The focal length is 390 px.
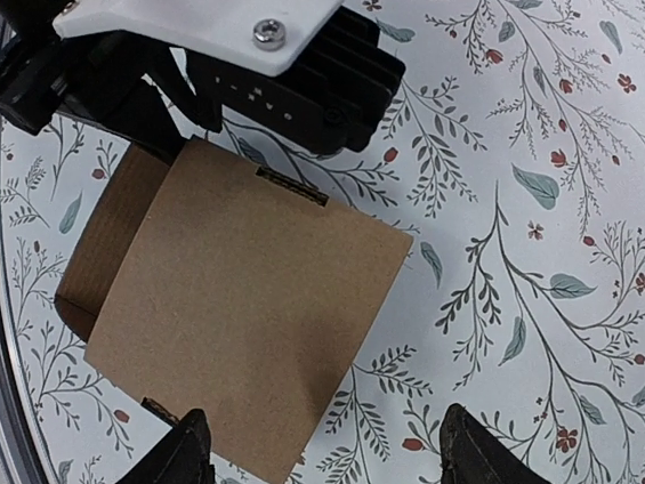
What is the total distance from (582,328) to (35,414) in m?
0.35

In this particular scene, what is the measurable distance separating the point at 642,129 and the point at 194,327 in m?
0.30

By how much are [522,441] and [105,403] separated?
0.801 ft

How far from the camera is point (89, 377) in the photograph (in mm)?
202

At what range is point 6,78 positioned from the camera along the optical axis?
0.09 metres

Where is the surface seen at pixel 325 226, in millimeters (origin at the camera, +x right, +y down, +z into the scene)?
(1, -6, 143)

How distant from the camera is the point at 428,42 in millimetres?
219

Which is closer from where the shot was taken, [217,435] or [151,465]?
[151,465]

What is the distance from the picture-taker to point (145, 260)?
5.77 inches

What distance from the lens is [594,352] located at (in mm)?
182

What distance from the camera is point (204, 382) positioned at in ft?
0.45

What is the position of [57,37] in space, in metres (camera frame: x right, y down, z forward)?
(-0.080, -0.061, 0.086)

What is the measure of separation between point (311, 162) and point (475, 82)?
11.3 centimetres

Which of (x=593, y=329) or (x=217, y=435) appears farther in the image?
(x=593, y=329)

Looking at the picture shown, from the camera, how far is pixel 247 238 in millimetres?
145

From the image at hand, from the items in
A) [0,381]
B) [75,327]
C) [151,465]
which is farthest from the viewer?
[0,381]

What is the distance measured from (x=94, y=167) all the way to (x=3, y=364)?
6.84 inches

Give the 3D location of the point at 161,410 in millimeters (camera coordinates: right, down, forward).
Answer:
(-64, 68, 137)

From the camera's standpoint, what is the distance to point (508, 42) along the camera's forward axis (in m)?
0.21

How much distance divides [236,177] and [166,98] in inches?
4.82

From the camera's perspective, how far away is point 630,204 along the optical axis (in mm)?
193

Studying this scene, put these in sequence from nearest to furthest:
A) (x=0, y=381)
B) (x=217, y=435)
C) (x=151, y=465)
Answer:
(x=151, y=465) → (x=217, y=435) → (x=0, y=381)
